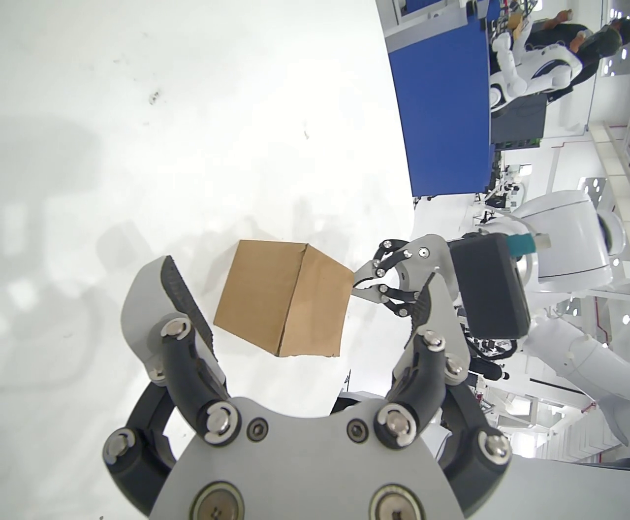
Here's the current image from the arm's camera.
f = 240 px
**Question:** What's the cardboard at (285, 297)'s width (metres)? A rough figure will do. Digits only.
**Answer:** 0.08

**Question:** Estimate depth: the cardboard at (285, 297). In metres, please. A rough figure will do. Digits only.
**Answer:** 0.16

